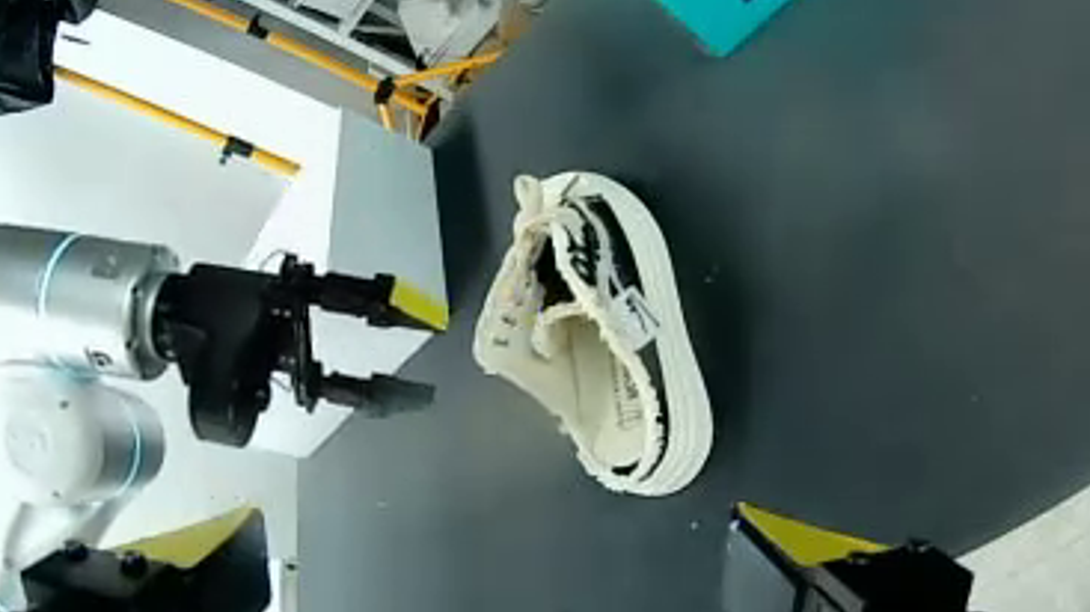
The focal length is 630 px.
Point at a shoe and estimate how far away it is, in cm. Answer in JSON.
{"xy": [610, 387], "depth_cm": 38.6}
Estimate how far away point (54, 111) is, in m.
1.653
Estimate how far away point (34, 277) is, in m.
0.342
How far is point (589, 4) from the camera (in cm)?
62.0
